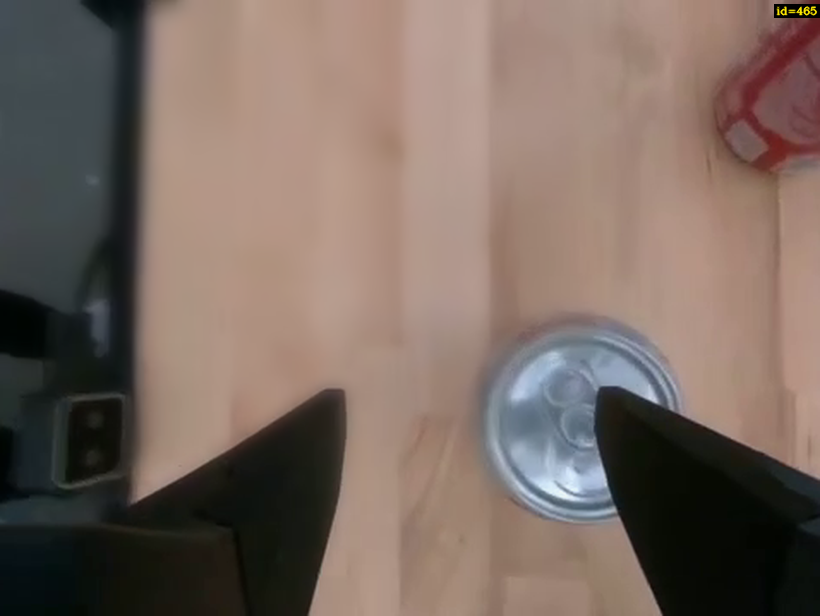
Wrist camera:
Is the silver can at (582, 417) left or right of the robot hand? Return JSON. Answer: {"estimate": "right"}
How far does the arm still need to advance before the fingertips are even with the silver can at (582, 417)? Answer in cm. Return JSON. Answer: {"estimate_cm": 3.8}
